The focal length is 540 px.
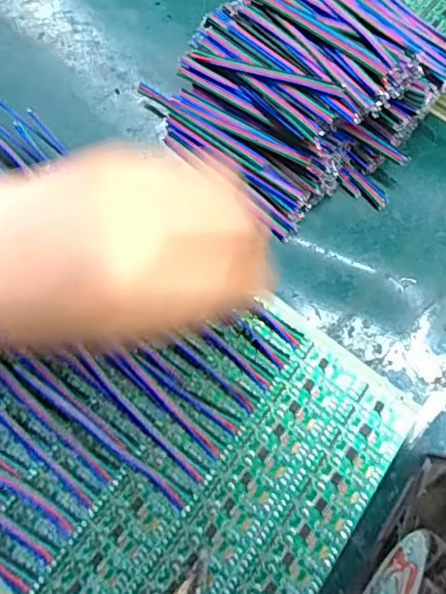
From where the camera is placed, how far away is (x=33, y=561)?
28.8 centimetres

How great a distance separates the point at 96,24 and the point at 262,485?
0.292 m

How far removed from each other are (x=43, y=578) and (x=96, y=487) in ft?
0.118

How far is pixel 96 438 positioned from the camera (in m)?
0.294

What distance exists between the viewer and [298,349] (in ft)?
0.953

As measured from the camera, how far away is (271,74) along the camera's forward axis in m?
0.272

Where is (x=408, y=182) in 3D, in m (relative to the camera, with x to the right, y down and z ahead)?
(0.110, -0.067, 0.302)

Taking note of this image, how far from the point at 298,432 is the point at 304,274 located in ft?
0.246

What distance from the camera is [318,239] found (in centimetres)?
30.0

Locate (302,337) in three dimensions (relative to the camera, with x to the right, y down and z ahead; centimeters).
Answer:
(4.3, 1.7, 29.2)

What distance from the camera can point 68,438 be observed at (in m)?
0.296

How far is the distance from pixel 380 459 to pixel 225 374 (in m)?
0.081

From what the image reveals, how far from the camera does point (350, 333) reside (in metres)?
0.289

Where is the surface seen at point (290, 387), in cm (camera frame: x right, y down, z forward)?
(3.6, 3.9, 28.7)

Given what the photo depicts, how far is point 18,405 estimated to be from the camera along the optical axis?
301 mm

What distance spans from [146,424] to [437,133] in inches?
8.82

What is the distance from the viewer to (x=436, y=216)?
0.296m
